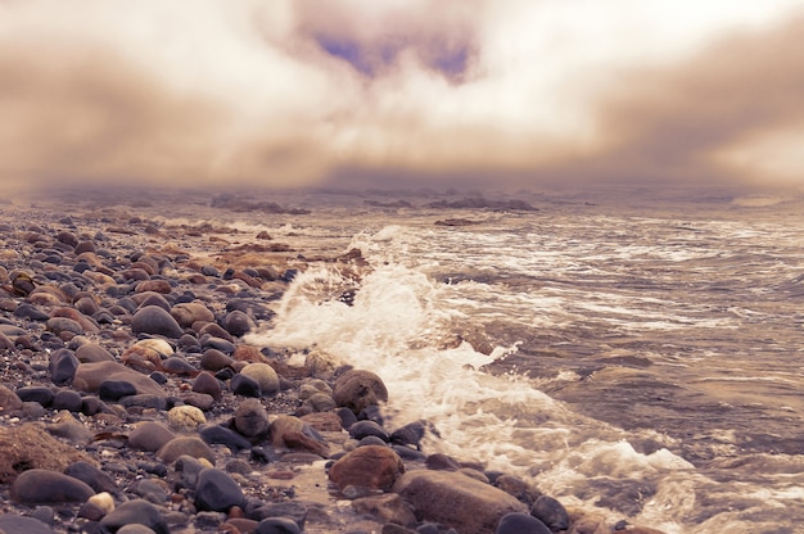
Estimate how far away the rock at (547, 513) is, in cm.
368.8
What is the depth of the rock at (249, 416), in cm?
448.4
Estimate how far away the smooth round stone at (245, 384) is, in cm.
543.4
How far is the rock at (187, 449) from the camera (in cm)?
375.0
